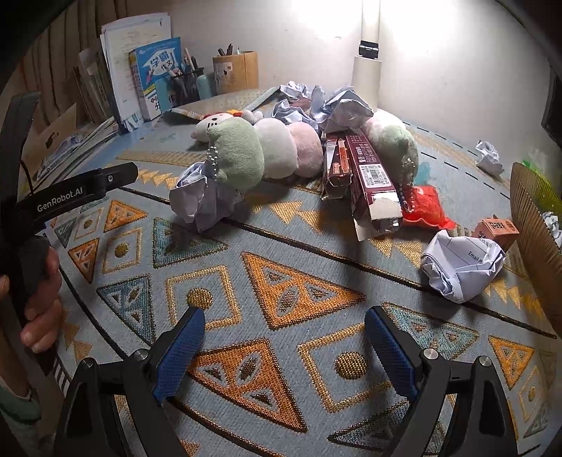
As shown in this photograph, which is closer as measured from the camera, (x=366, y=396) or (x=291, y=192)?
(x=366, y=396)

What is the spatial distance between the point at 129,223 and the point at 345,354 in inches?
8.51

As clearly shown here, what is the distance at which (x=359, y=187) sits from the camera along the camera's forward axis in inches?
4.69

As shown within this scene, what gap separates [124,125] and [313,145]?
19.33 inches

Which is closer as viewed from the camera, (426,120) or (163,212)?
(163,212)

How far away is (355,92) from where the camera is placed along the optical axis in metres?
0.273

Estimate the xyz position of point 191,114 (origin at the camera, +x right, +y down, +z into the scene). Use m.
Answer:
(-0.165, -0.241, 0.307)

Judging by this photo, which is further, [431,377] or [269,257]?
[269,257]

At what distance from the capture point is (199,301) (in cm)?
12.8

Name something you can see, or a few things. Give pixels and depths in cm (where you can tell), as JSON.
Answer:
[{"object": "white paper ball", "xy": [460, 264], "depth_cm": 11.7}, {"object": "woven basket", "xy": [534, 225]}]

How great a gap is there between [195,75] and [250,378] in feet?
1.907

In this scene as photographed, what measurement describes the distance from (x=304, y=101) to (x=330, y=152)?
0.231 m

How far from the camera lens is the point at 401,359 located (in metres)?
0.068

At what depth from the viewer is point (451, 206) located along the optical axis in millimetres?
178

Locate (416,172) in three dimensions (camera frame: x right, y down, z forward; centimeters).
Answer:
(10.5, -6.1, 14.0)

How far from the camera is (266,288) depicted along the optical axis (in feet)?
0.437

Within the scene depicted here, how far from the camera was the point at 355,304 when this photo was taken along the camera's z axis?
0.125m

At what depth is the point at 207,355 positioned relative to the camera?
10.8cm
